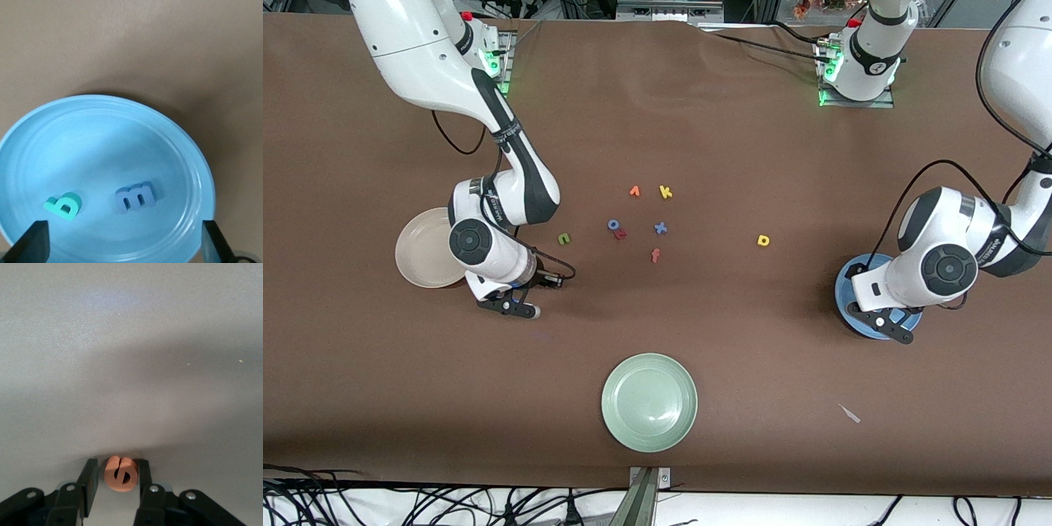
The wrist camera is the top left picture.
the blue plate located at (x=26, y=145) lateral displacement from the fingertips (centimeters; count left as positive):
9.2
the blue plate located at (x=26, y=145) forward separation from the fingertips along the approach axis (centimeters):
6.8
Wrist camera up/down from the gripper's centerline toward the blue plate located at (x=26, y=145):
up
